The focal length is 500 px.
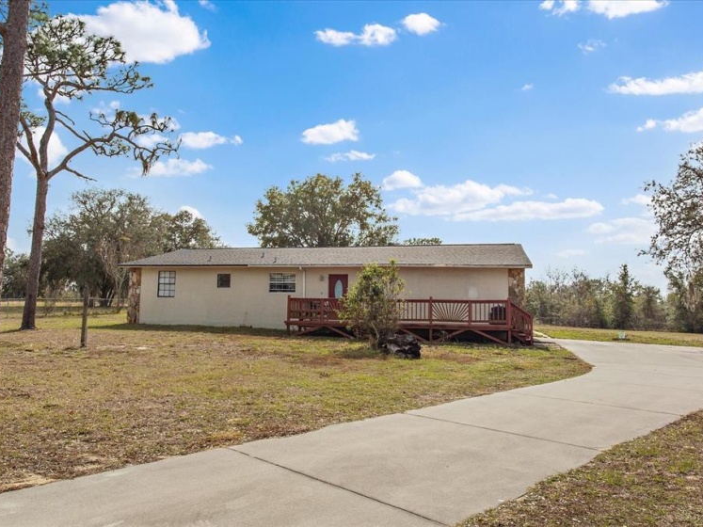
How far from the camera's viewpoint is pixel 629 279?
29833 mm

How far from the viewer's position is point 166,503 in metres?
3.17

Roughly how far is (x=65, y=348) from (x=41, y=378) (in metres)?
4.38

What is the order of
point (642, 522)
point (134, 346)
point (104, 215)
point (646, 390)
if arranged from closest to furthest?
point (642, 522), point (646, 390), point (134, 346), point (104, 215)

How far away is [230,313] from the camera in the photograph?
20.0 m

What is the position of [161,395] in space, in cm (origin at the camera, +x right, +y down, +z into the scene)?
(-252, 175, 659)

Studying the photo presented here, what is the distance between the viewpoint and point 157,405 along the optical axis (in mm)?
6021

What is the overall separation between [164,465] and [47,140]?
728 inches

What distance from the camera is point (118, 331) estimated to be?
16874 millimetres

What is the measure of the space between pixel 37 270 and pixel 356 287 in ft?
40.2

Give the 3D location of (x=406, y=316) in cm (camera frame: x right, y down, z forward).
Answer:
(180, 176, 1671)

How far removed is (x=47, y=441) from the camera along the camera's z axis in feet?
14.7

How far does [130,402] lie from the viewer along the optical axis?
615cm

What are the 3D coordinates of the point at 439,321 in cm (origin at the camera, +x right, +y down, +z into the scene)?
(277, 184, 1603)

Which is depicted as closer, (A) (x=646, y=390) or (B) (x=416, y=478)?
(B) (x=416, y=478)

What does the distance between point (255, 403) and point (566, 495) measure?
3.87 metres

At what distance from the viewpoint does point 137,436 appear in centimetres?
470

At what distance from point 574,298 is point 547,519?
3299 cm

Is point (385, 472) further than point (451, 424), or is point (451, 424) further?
point (451, 424)

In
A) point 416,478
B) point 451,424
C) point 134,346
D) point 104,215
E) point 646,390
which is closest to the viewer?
point 416,478

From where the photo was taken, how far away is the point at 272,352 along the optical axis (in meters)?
12.1

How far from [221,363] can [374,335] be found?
4596mm

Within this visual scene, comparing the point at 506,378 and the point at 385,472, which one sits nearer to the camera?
the point at 385,472
